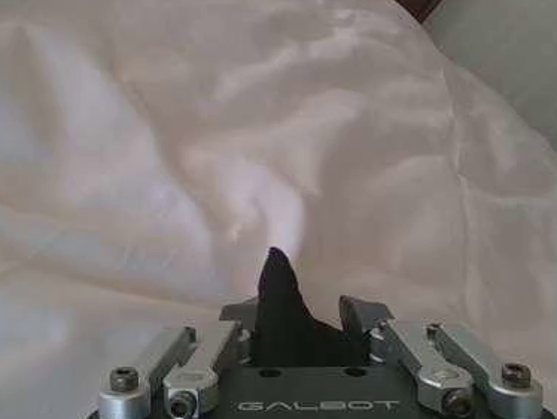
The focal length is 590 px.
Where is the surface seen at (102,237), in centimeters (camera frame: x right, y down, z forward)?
(-6.1, 1.0, 20.2)

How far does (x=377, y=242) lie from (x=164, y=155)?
13.8 centimetres

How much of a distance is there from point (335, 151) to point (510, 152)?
54.6cm

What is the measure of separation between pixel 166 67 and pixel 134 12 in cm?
5.0

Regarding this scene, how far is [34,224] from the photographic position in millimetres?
185

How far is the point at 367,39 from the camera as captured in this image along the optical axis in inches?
30.26

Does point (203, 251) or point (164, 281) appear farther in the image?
point (203, 251)

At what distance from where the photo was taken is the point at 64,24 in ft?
0.972

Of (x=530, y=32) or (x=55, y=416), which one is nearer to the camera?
(x=55, y=416)

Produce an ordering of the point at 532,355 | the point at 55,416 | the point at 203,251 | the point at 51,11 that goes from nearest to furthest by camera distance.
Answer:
the point at 55,416 < the point at 203,251 < the point at 51,11 < the point at 532,355

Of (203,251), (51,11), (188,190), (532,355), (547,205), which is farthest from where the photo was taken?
(547,205)

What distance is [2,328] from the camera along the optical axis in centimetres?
15.5

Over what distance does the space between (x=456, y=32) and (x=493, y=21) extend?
196mm

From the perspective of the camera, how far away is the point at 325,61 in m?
0.567

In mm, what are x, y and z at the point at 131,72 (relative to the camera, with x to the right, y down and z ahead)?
(-80, -75, 317)

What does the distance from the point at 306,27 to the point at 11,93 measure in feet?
1.486

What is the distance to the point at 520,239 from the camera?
0.540 m

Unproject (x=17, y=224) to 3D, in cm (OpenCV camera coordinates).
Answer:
(-8.1, 0.5, 18.1)

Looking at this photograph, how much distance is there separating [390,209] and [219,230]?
17.7cm

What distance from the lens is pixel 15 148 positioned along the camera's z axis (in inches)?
8.67

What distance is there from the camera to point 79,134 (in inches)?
9.80

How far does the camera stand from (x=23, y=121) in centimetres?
23.2

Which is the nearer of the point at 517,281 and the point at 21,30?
the point at 21,30
